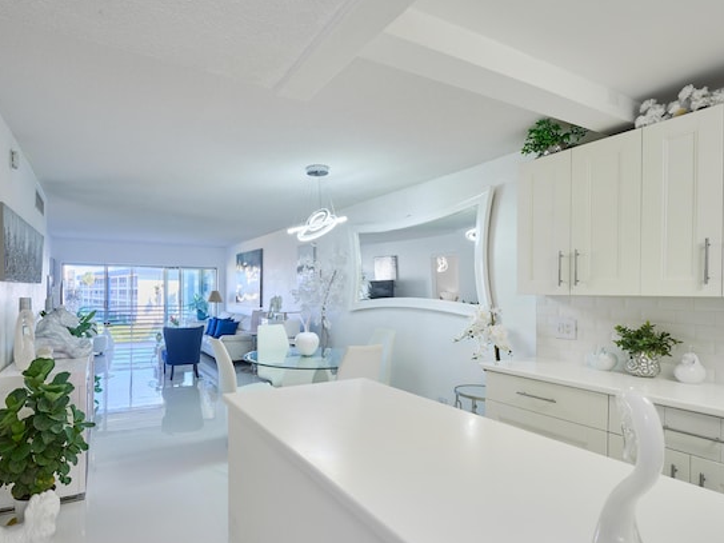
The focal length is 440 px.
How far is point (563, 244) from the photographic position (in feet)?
9.02

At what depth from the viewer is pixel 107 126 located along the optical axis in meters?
2.95

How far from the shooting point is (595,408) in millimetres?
2231

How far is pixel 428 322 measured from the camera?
4.32m

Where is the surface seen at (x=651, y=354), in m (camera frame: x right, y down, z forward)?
(1.59, 0.46, 2.45)

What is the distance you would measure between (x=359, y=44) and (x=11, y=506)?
10.6 feet

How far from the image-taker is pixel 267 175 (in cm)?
415

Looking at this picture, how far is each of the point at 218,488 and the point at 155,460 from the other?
0.78 meters

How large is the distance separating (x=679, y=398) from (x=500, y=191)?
2036 mm

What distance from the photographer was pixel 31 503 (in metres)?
2.22

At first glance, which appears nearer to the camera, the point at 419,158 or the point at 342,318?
the point at 419,158

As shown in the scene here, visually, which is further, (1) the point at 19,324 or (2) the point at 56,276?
(2) the point at 56,276

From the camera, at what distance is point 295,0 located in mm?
1390

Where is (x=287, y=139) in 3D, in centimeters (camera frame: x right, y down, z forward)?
(-54, -95, 322)

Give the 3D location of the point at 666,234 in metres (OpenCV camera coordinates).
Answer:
(1.54, -0.19, 2.27)

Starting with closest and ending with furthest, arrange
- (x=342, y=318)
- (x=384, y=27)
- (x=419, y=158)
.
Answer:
(x=384, y=27)
(x=419, y=158)
(x=342, y=318)

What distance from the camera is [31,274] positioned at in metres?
3.67

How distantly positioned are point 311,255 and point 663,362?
4.81 meters

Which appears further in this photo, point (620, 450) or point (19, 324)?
point (19, 324)

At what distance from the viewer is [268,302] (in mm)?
8525

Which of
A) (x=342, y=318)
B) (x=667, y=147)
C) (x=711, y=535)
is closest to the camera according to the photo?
(x=711, y=535)

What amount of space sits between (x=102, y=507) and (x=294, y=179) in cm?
304

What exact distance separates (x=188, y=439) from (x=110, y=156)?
2501 millimetres
